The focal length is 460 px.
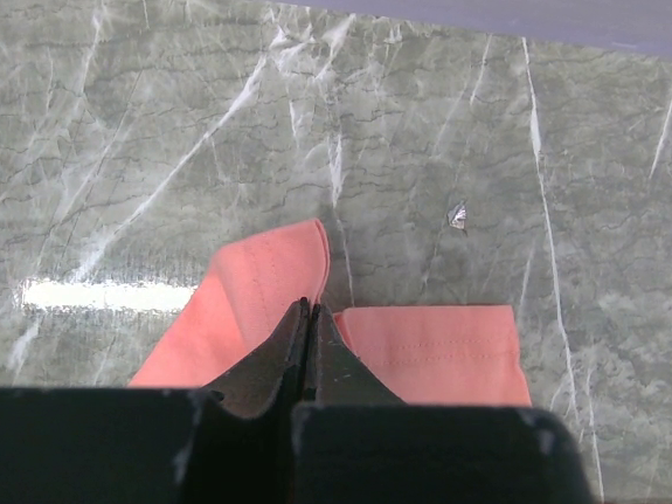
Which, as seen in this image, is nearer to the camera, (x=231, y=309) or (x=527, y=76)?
(x=231, y=309)

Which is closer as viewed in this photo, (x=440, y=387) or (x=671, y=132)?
(x=440, y=387)

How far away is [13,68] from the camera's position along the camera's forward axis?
18.2 cm

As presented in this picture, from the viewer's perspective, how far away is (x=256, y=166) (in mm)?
196

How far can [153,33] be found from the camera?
0.19 m

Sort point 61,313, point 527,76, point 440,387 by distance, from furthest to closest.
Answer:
point 527,76, point 440,387, point 61,313

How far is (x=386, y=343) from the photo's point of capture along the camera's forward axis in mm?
200

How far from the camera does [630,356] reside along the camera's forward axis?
0.22m

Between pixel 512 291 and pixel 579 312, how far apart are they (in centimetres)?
3.6

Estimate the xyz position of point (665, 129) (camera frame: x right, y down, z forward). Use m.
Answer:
(0.169, -0.063, 0.234)

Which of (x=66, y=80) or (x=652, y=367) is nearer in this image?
(x=66, y=80)

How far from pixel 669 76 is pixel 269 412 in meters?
0.28

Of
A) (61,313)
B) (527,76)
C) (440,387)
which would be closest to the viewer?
(61,313)

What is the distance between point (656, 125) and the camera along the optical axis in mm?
233

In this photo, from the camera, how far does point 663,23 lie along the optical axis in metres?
0.23

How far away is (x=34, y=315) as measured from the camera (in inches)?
6.94

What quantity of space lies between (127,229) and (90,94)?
58mm

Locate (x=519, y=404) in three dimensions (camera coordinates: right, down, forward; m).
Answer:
(0.084, 0.069, 0.207)

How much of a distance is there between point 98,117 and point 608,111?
238mm

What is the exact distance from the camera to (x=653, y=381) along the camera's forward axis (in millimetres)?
222

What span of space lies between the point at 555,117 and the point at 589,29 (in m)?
0.05

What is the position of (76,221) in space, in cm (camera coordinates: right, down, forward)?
(-10.4, -1.2, 18.2)

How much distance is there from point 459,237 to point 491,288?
2.8 cm
